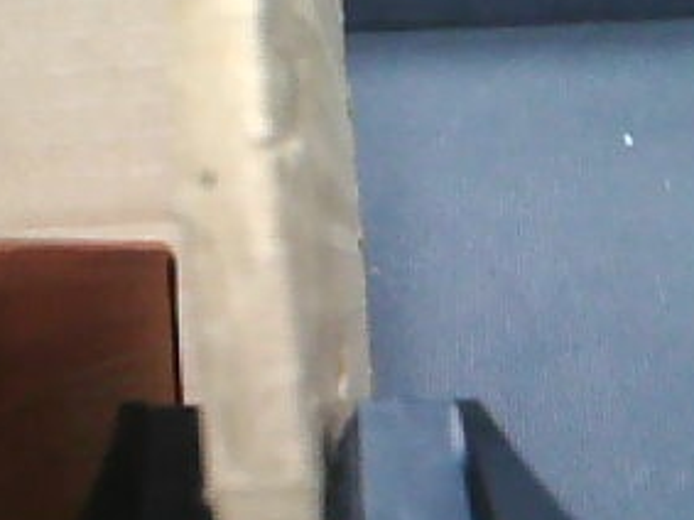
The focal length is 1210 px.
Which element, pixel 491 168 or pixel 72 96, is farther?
pixel 491 168

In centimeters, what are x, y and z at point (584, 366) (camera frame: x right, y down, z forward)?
(11.2, 5.0, 59.5)

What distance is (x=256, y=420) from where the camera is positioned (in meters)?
0.078

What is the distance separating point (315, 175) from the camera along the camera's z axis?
0.318 ft

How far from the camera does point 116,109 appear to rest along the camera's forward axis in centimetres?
28.2

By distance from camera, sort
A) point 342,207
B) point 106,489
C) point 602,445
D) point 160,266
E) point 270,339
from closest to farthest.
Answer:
point 270,339 < point 106,489 < point 342,207 < point 160,266 < point 602,445

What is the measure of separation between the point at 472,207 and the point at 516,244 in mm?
29

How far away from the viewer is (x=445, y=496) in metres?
0.092

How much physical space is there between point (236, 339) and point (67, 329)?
9.8 cm

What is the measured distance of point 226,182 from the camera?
77 mm

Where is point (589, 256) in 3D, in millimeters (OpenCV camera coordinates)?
(120, -2, 619)

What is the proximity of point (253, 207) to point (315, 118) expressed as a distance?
25 millimetres

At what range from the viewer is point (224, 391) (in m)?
0.078

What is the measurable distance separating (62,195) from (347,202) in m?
0.157

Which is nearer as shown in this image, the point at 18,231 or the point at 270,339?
the point at 270,339

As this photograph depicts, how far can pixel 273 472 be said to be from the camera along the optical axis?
3.03 inches

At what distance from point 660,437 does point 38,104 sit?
15.02 inches

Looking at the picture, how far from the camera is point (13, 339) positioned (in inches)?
6.01

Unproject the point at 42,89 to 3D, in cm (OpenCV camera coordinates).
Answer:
(-7.1, -4.0, 28.2)

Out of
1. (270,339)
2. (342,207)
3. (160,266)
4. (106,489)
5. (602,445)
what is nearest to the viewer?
(270,339)

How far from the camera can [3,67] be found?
0.282m

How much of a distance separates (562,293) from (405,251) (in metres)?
0.081

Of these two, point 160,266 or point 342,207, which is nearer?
point 342,207
